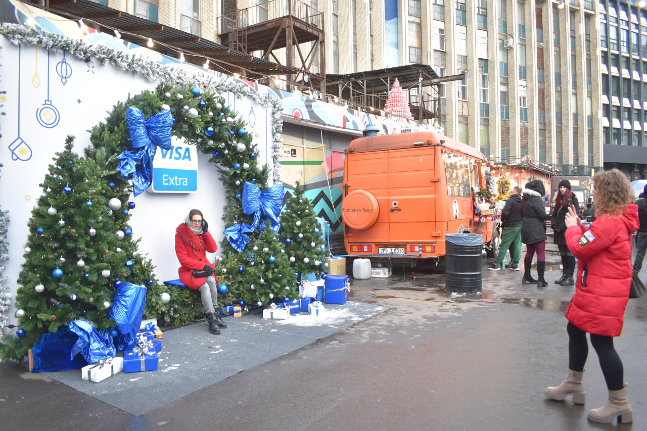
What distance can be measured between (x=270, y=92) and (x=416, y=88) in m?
23.3

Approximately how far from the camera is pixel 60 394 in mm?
4066

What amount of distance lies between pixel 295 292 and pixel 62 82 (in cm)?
402

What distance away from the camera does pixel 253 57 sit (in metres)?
12.8

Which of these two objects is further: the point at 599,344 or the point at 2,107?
the point at 2,107

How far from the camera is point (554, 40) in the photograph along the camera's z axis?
45.2 meters

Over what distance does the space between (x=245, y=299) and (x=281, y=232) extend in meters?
1.43

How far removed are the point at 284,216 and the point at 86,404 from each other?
4498mm

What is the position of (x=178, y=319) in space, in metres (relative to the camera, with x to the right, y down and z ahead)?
(-1.87, 1.33, 6.22)

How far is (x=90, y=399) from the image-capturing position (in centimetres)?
395

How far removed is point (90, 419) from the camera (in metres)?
3.59

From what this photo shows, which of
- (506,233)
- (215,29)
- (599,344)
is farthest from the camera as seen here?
(215,29)

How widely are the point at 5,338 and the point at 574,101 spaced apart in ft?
169

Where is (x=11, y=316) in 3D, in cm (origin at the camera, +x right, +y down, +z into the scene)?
(-332, 107, 513)

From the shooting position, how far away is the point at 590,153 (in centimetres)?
4772

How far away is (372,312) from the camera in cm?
709

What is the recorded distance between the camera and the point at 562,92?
45.0 metres

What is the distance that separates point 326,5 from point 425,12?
13.5 metres

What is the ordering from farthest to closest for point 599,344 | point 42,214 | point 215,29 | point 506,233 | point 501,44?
point 501,44 → point 215,29 → point 506,233 → point 42,214 → point 599,344

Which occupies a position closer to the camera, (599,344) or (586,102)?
(599,344)

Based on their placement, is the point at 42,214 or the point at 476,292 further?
the point at 476,292

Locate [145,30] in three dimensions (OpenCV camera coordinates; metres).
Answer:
(-4.09, -4.26, 11.12)

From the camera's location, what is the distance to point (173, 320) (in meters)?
6.21
